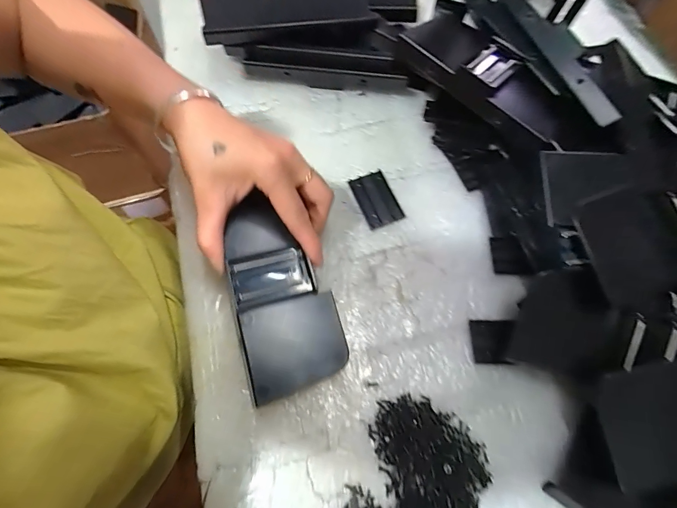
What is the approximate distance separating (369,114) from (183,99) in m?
0.184

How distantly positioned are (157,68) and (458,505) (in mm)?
379

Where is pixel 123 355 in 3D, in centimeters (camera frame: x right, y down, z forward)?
(-12.6, 6.0, 20.0)

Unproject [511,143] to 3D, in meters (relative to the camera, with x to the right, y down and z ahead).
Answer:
(0.162, -0.103, 0.318)

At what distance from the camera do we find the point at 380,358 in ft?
0.893

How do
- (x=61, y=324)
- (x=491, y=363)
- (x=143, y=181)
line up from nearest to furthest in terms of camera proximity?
(x=61, y=324)
(x=491, y=363)
(x=143, y=181)

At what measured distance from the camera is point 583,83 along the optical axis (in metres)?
0.290

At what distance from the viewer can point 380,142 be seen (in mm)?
348

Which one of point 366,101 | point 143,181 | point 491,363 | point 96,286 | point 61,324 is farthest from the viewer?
point 143,181

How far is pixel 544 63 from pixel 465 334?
0.825ft

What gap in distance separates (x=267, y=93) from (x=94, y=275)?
25.9cm

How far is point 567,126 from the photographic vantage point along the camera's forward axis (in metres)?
0.301

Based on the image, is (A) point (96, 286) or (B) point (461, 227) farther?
(B) point (461, 227)

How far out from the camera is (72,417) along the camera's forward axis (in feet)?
0.553

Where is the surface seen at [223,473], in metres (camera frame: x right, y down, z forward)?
(-0.081, 0.154, 0.238)

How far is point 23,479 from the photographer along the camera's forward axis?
0.143 meters

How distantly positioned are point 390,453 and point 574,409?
13.8 cm

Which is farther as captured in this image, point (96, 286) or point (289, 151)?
point (289, 151)

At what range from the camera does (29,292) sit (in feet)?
0.535

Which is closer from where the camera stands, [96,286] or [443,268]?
[96,286]

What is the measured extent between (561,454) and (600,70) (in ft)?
1.290

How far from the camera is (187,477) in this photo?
1.142 ft

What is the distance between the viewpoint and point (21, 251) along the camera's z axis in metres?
0.159
